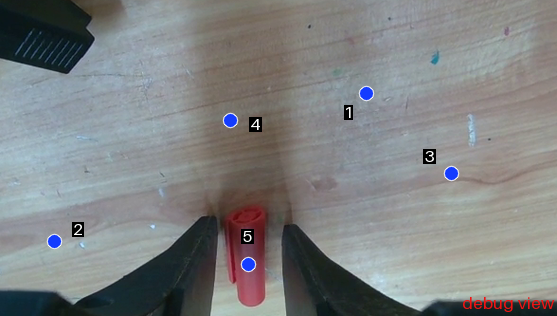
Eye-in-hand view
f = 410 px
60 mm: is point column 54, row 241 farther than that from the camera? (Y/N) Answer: Y
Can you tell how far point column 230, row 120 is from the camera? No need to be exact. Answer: 130 mm
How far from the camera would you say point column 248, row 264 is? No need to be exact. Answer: 147 mm
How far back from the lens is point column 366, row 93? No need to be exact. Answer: 129 mm
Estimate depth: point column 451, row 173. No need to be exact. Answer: 144 mm
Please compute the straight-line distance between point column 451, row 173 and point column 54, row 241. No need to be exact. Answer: 146 mm
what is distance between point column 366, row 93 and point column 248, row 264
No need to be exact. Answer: 72 mm
